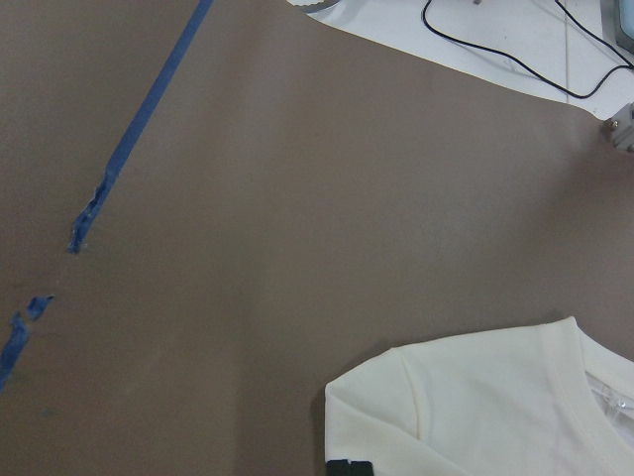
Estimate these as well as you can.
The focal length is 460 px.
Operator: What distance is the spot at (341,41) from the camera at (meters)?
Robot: 0.392 meters
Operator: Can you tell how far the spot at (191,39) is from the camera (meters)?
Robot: 0.361 meters
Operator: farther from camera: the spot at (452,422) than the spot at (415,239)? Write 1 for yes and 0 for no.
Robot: 0
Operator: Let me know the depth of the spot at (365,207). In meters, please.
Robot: 0.327 meters
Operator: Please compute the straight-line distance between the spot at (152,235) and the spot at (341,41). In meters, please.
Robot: 0.232 meters
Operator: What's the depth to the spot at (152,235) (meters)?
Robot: 0.288 meters
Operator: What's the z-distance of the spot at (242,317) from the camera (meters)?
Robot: 0.278 meters
